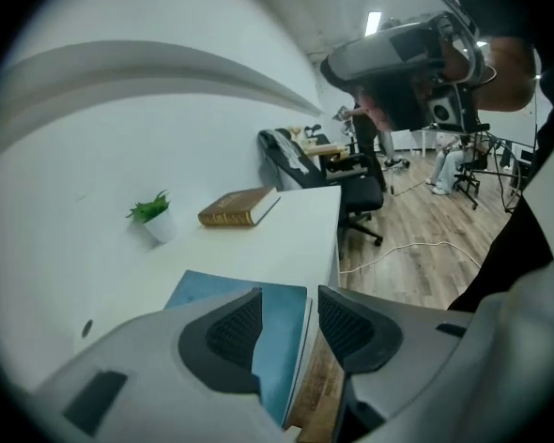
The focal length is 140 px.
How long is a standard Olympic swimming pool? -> A standard Olympic swimming pool is 50 metres long.
Which is closer: the notebook located at (x=207, y=289), pixel (x=337, y=302)? Use a full sentence. -> Of the notebook located at (x=207, y=289) and pixel (x=337, y=302), the one in front from the camera's view is pixel (x=337, y=302).
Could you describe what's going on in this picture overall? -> A gripper's two dark-padded jaws reach over a white table in a bright room with a wooden floor. A few objects rest on the table against a white wall. Office chairs, people and cables can be seen further back.
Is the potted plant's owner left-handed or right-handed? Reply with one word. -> Unknown
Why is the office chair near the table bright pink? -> The office chair near the table is black, not bright pink.
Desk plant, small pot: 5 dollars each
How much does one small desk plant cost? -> 5 dollars
